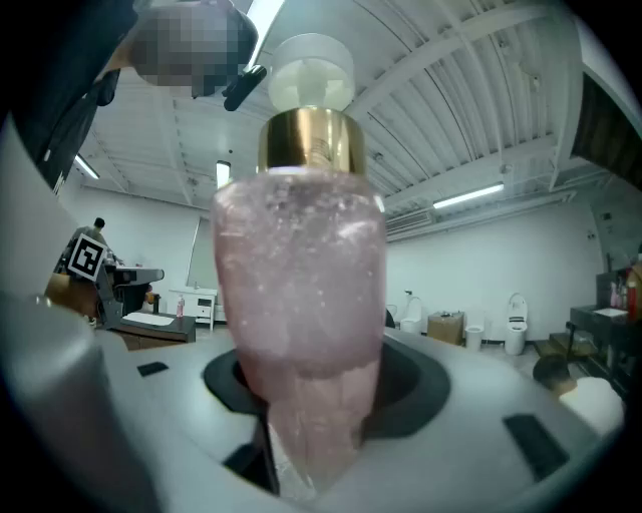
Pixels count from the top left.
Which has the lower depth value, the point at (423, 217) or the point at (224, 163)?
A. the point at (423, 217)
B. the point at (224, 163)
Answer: B
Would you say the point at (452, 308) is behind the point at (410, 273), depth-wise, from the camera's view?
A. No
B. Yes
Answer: A
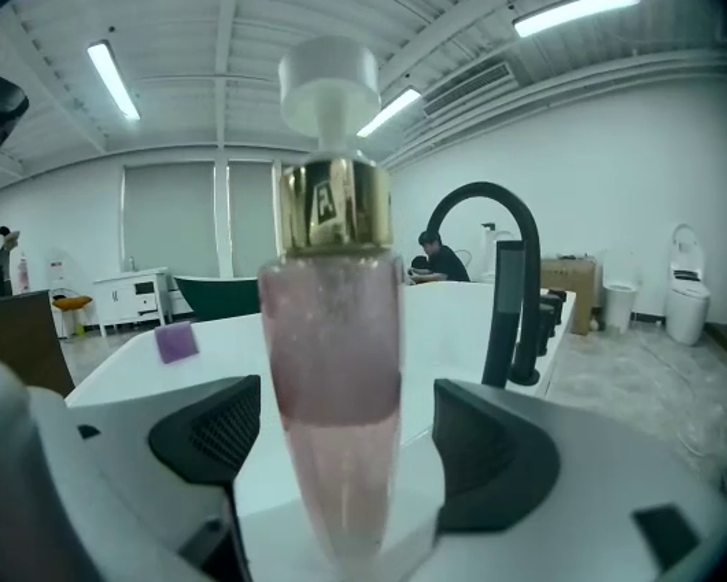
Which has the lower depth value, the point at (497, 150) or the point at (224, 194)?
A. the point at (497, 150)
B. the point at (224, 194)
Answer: A
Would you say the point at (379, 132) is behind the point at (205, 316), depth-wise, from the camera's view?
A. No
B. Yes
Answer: B
